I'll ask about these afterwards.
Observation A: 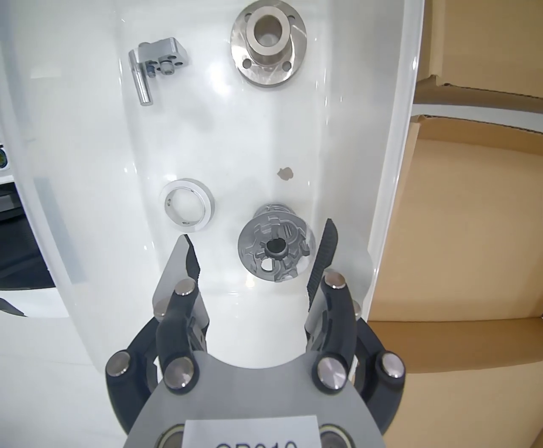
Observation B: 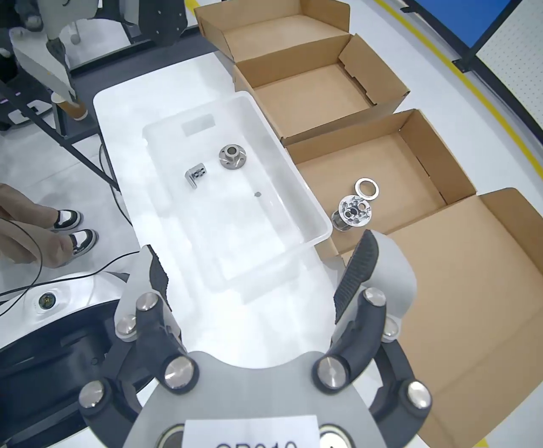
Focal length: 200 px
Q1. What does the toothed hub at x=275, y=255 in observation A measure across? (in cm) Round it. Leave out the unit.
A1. 6

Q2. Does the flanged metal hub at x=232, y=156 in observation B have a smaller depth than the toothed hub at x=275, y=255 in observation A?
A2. no

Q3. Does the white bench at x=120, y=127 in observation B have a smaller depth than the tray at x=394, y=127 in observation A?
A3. no

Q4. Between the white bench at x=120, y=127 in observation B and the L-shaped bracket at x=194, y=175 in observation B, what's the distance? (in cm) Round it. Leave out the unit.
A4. 23

